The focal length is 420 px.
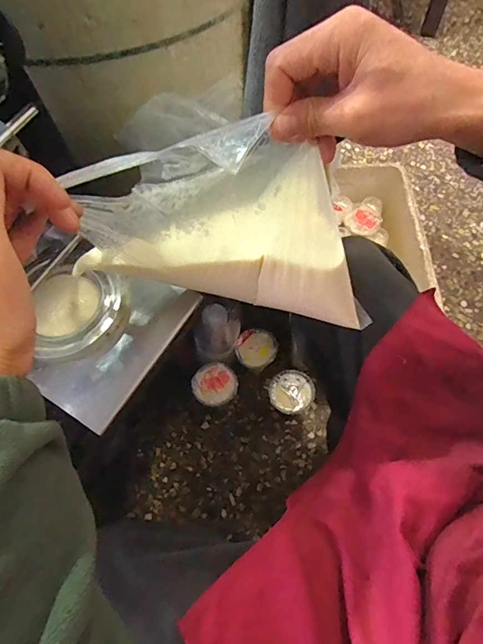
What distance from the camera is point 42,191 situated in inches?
10.12

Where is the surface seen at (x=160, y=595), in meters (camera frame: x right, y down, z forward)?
(-0.072, 0.241, 0.369)

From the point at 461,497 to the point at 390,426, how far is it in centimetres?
9.6

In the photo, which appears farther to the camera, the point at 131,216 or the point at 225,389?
the point at 225,389

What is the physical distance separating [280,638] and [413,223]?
2.733 ft

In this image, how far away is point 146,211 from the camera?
0.342 m

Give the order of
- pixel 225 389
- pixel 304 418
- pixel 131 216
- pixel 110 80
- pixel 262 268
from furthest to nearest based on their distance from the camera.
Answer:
pixel 304 418 → pixel 225 389 → pixel 110 80 → pixel 262 268 → pixel 131 216

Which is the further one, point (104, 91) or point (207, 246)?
point (104, 91)

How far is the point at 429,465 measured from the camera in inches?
16.61

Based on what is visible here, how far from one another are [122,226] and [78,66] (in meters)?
0.277

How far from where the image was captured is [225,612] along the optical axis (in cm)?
36.7

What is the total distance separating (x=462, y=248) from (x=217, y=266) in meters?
0.971

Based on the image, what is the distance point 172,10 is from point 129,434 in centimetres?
77.4

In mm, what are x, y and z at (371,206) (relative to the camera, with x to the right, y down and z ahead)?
(320, -283, 1026)

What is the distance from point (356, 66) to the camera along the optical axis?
265mm

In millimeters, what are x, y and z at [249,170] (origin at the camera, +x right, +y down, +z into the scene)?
(6, -119, 326)

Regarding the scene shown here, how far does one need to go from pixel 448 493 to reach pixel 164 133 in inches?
20.81

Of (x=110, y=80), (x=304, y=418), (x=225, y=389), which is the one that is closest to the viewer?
(x=110, y=80)

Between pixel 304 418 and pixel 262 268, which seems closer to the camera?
pixel 262 268

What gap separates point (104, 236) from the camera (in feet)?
1.166

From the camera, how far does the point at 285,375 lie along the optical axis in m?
0.871

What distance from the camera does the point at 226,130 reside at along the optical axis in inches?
11.36

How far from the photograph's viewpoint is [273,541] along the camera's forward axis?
16.04 inches
